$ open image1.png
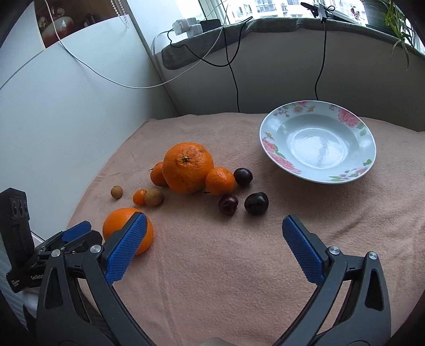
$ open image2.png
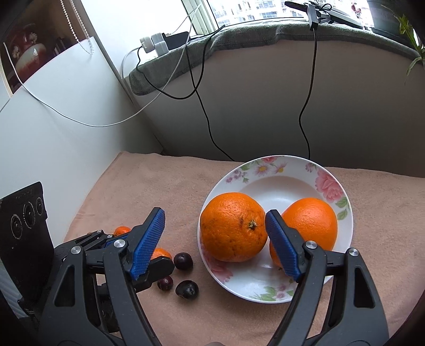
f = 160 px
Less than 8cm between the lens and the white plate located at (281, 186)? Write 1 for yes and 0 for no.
0
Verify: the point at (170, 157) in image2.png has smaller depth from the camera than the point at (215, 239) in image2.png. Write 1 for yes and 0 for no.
0
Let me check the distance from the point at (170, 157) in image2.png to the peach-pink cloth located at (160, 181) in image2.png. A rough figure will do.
~6cm.
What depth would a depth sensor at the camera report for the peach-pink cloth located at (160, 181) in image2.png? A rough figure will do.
~31cm.
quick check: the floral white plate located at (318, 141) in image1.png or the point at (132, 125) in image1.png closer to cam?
The floral white plate located at (318, 141) in image1.png.
